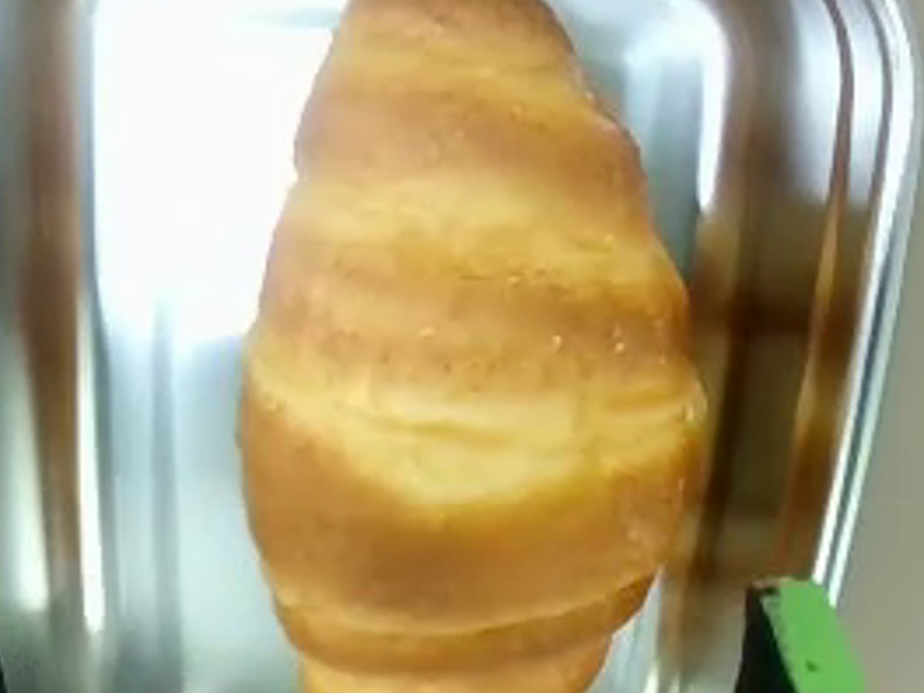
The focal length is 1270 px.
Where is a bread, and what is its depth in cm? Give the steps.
Location: (467, 390)
Endpoints: (244, 418), (688, 337)
Span in pixels = √((688 − 244)² + (418 − 337)²) = 451 px
Real span ≈ 5.9 cm
Depth = focal length × real span ÷ span in pixels = 1270 × 5.9 ÷ 451 = 16.6 cm
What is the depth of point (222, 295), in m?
0.21
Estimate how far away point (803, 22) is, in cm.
15.6
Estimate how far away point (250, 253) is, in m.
0.20
